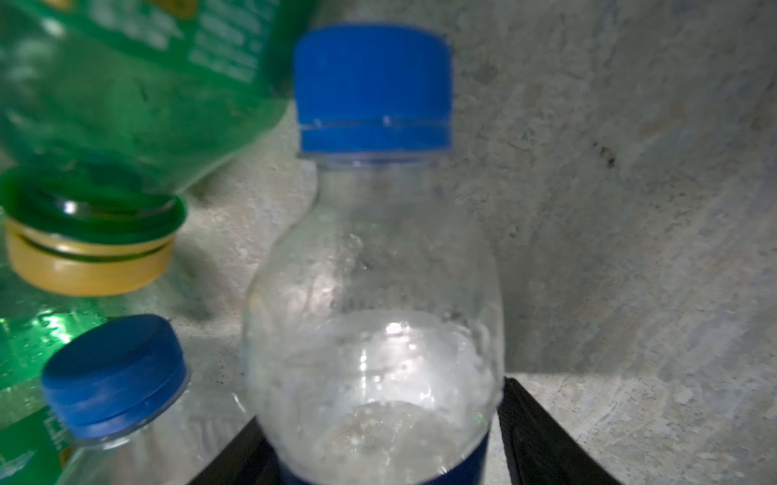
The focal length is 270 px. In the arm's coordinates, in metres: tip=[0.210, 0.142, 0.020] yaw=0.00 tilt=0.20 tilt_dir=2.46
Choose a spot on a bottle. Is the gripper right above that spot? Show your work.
Bottle: pixel (152, 427)
Where the gripper would land: (401, 360)
Offset right in the image ≈ -0.076 m
Offset up in the image ≈ -0.004 m
Image right, in the arm's axes = (cos(yaw), sin(yaw)) = (cos(0.00), sin(0.00)) = (1.000, 0.000)
Image up, in the arm's axes = (-sin(yaw), cos(yaw)) = (0.000, 1.000)
Move = offset right × image right + offset up × image up = -0.076 × (1.000, 0.000) + (-0.004) × (0.000, 1.000) = (-0.076, -0.004) m
New position = tip + move = (0.210, 0.142) + (-0.076, -0.004) = (0.134, 0.138) m
Length of the move = √((-0.076)² + (-0.004)²) = 0.076 m
Lined up (within 0.02 m)? 0.076 ≥ 0.02, so no
